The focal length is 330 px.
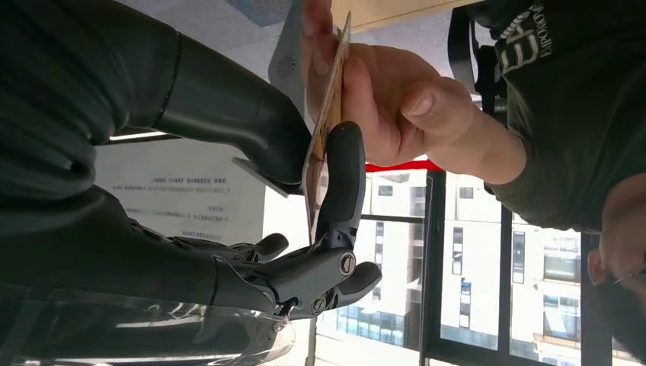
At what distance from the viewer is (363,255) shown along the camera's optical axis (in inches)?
140.70

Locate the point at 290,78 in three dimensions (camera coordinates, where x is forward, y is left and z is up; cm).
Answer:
(129.3, 12.3, 42.7)

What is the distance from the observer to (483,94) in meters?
1.035

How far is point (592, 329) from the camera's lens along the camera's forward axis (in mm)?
2316

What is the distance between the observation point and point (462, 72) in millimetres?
894

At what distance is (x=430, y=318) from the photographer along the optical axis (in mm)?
2974

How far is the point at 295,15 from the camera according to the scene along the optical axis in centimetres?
132.1

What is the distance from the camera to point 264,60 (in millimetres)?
2330

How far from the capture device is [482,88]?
40.92 inches

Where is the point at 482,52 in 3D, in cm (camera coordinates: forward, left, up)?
(103.6, -51.1, 42.7)
